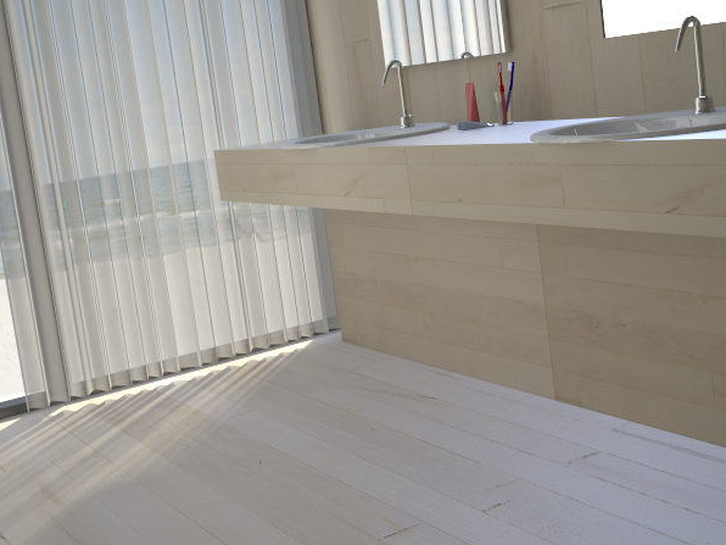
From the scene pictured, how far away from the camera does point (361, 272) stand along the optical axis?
383cm

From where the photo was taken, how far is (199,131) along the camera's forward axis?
3766mm

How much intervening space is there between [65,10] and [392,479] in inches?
75.3

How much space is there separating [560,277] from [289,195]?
0.90 m

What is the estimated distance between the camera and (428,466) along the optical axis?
2.67 meters

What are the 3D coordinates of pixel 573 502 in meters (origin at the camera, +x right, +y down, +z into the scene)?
(0.45, 0.49, 2.33)

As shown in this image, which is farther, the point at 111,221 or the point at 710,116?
the point at 111,221

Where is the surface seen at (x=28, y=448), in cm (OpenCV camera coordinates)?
(-98, 51, 328)

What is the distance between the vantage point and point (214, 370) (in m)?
3.89

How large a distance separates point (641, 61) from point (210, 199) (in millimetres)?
1707

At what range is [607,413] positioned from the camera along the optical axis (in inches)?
112

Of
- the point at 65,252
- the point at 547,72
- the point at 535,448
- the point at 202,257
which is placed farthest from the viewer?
the point at 202,257

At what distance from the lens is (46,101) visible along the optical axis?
3549 mm

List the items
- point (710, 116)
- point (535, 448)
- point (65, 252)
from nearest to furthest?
1. point (710, 116)
2. point (535, 448)
3. point (65, 252)

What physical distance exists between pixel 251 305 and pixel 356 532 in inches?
68.3

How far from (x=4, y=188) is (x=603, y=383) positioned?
1.95 meters

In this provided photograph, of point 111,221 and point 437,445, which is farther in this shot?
point 111,221

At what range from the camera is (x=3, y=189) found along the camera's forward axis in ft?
11.3

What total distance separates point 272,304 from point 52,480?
1225mm

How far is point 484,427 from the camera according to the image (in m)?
2.89

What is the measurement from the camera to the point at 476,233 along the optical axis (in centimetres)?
318

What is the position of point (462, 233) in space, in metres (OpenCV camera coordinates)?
(0.30, -0.12, 3.25)

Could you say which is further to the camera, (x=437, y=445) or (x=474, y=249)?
(x=474, y=249)
